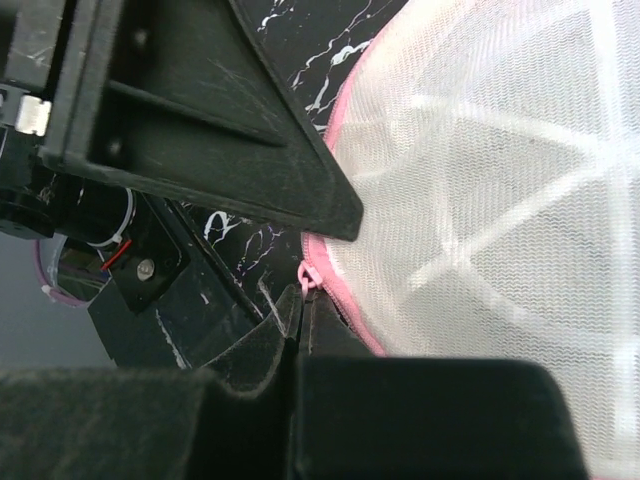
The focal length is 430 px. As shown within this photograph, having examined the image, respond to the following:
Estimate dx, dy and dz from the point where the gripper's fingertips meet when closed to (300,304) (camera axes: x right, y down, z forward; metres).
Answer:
(0.000, -0.001, -0.029)

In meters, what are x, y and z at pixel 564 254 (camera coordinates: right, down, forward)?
(0.069, 0.004, 0.120)

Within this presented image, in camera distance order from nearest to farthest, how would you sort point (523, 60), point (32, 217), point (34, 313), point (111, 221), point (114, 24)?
1. point (114, 24)
2. point (523, 60)
3. point (32, 217)
4. point (111, 221)
5. point (34, 313)

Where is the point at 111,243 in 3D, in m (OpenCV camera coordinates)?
(-0.189, 0.003, 0.395)

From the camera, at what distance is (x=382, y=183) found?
0.466 ft

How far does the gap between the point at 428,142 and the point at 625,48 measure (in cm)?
6.0

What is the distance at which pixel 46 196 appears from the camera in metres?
0.313

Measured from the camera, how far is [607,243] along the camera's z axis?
4.55 inches

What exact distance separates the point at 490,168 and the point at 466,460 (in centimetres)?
11.4

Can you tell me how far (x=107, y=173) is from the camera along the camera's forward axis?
0.113m

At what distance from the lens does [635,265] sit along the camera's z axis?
113mm

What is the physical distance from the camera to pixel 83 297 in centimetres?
41.3

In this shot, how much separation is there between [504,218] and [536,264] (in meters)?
0.016

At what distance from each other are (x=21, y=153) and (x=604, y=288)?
0.344 m

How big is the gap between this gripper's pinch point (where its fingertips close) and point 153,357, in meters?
0.251

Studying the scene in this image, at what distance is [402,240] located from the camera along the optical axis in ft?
0.449

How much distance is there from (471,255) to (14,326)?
0.495 m

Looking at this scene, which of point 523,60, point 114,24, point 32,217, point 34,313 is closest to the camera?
point 114,24

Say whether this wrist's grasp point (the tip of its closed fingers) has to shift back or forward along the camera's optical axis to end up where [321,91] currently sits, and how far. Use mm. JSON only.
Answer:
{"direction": "forward", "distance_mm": 199}

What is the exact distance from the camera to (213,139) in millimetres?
127

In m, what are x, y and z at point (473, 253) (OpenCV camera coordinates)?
(0.046, 0.004, 0.129)

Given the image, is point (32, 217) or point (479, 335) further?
point (32, 217)

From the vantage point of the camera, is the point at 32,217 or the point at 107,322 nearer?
the point at 32,217

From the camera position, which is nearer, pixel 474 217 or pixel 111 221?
pixel 474 217

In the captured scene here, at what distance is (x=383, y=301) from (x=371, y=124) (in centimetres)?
5.9

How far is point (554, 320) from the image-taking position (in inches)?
4.73

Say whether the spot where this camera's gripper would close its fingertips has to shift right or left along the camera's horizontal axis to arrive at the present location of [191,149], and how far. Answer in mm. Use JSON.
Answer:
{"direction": "left", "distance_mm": 32}
